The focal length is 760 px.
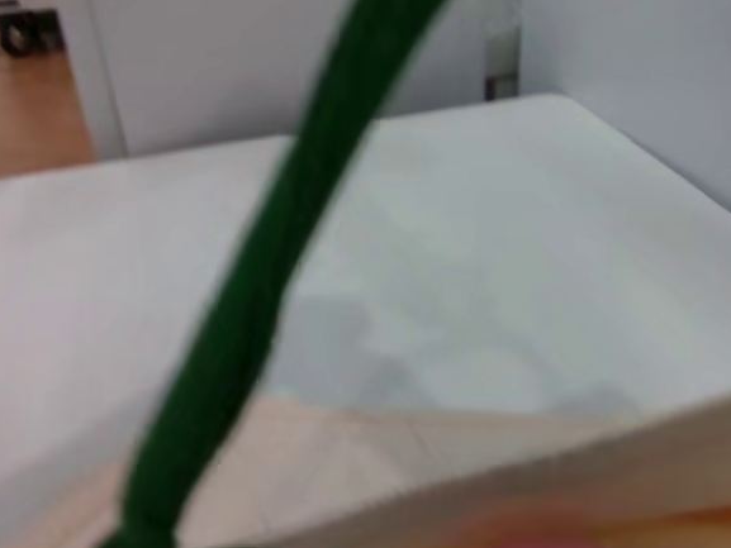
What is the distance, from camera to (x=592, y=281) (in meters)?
0.502

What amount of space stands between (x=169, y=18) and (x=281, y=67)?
0.378 feet

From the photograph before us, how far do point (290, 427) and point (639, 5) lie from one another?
1.518ft

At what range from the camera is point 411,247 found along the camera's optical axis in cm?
55.8

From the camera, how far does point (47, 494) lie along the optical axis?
0.388 metres

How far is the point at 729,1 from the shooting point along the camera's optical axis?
525mm

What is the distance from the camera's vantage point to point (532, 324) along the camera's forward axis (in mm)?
469

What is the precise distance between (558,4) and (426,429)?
0.537 m

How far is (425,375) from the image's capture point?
43.8 cm

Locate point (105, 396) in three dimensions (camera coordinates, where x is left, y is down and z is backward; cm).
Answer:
(14.9, 7.1, -44.8)

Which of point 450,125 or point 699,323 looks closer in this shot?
point 699,323

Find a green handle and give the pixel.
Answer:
(247, 295)

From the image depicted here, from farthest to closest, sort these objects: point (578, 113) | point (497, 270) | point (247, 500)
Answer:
point (578, 113) → point (497, 270) → point (247, 500)

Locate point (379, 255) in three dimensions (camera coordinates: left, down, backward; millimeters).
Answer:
(-10, -14, -552)

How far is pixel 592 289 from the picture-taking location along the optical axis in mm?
495

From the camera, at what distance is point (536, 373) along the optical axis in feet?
1.407

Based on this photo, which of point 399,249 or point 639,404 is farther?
point 399,249

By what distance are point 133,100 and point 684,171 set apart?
503 millimetres
